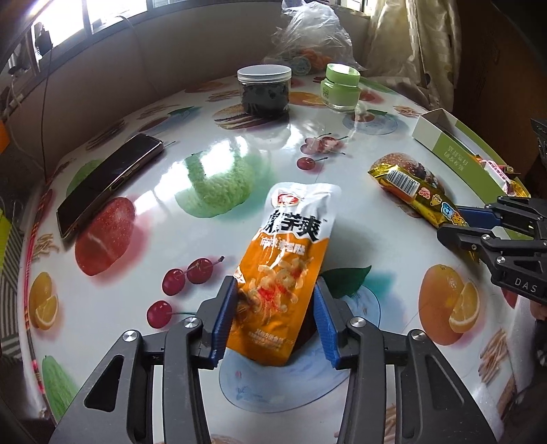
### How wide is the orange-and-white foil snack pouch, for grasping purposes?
about 1.6 inches

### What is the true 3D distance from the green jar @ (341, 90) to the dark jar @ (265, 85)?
about 4.2 inches

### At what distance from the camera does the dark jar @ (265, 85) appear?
about 8.3 inches

